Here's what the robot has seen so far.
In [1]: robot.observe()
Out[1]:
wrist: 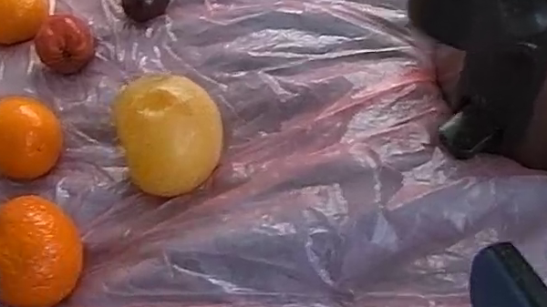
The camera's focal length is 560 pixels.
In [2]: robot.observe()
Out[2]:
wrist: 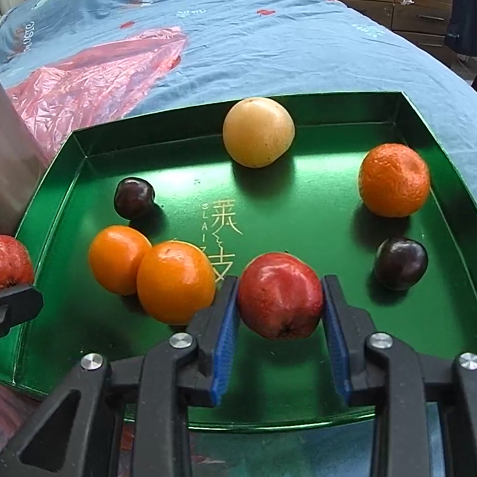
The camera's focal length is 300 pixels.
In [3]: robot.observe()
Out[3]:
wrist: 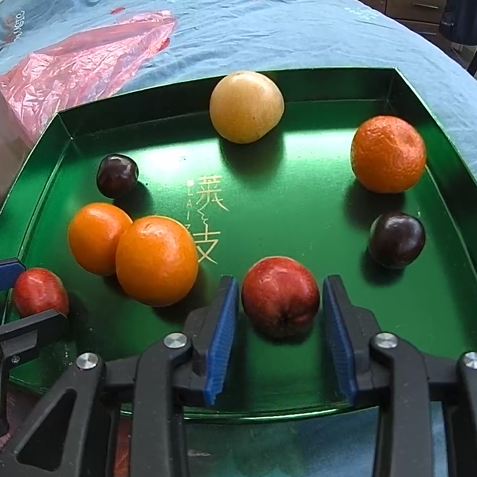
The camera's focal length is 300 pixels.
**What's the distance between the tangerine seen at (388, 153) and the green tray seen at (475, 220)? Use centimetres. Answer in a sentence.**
I'd say 6.2 cm.

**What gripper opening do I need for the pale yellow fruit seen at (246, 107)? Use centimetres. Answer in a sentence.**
I'd put it at 5.0 cm.

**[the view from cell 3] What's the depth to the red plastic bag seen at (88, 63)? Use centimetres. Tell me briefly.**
Roughly 31.9 cm.

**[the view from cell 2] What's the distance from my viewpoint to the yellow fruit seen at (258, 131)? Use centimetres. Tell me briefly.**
Roughly 19.5 cm.

